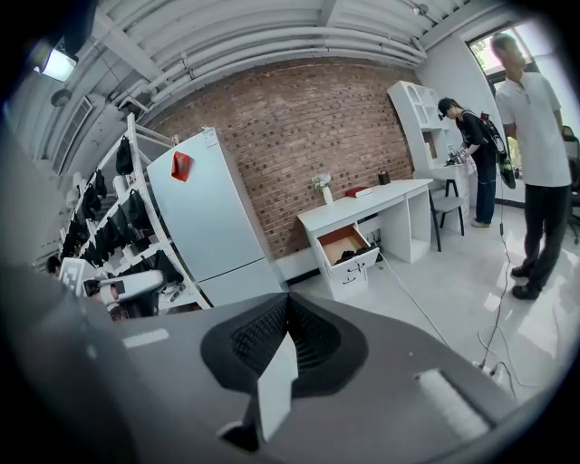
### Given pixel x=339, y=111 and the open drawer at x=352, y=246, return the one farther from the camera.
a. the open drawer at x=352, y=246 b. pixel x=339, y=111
b. pixel x=339, y=111

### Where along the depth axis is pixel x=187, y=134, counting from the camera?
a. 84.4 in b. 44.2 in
b. 44.2 in

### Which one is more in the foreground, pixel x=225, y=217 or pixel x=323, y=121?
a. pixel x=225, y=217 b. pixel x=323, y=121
a. pixel x=225, y=217

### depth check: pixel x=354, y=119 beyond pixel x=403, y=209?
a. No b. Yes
b. Yes

